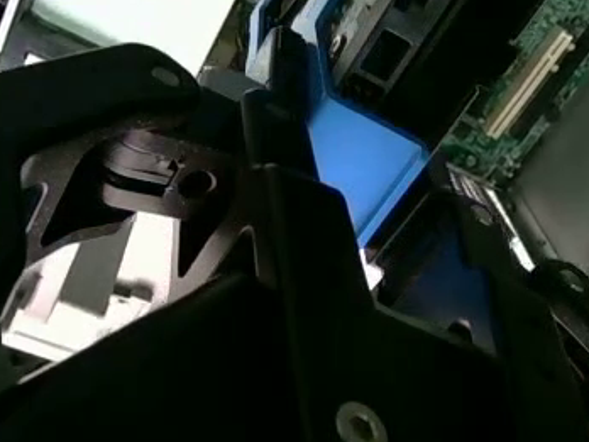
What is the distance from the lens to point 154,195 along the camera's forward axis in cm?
10.8

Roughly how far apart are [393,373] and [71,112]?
2.12 inches

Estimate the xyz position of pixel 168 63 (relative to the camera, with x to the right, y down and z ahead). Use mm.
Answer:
(-21, -26, 110)

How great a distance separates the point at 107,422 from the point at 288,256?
0.03m

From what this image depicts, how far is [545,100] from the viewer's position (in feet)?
1.51

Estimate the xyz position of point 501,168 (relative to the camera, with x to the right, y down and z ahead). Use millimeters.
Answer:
(153, -39, 493)

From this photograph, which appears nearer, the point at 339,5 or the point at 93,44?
the point at 339,5

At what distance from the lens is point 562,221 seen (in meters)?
0.42

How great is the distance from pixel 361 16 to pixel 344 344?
83 millimetres

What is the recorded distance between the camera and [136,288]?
0.56 meters

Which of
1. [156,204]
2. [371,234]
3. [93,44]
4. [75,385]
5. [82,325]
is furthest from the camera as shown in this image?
[82,325]

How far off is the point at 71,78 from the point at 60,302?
318 millimetres

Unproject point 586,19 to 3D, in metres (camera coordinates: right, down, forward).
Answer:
(0.194, -0.134, 0.431)

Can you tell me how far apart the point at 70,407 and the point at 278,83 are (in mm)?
84

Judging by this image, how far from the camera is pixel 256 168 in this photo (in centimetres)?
9.8

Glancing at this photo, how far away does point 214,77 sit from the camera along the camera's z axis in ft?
0.41

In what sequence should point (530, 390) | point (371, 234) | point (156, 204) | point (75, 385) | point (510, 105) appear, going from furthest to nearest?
point (510, 105), point (371, 234), point (156, 204), point (530, 390), point (75, 385)

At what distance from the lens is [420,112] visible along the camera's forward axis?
131 millimetres

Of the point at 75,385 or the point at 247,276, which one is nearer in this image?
the point at 75,385

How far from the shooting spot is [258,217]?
0.300ft

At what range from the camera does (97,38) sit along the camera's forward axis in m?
0.29

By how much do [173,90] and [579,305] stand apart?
0.08 m
